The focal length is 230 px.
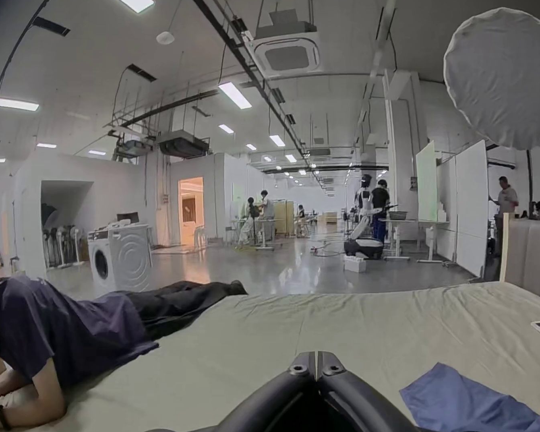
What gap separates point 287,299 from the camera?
0.95 meters

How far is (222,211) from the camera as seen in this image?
24.123 ft

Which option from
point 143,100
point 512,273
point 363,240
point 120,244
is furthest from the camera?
point 143,100

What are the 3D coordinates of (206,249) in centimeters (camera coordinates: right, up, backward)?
(-179.2, -89.2, -626.9)

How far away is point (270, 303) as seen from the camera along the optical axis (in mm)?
931

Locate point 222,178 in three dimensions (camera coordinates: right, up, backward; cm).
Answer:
(-155.1, 121.4, -740.1)

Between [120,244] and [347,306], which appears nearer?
[347,306]

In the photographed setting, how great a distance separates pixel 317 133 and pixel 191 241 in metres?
5.72

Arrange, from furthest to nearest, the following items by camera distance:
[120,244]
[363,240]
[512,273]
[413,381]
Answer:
1. [363,240]
2. [120,244]
3. [512,273]
4. [413,381]

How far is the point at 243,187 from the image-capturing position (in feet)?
26.50

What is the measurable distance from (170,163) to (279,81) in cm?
449.8

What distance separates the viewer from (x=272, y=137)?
7.62 metres

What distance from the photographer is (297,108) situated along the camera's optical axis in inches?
287.33

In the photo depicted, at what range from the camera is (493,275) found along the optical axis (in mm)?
1999

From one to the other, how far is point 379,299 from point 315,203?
6573 mm

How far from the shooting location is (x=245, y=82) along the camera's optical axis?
178.83 inches

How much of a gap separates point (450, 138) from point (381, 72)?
9.169 ft

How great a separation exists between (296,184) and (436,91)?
5478 millimetres

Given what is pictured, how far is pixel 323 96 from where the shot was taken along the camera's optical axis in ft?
21.62

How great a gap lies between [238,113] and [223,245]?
424.6cm

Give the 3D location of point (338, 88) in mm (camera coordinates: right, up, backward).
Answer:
(1850, 3938, -6132)

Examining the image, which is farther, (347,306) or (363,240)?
(363,240)
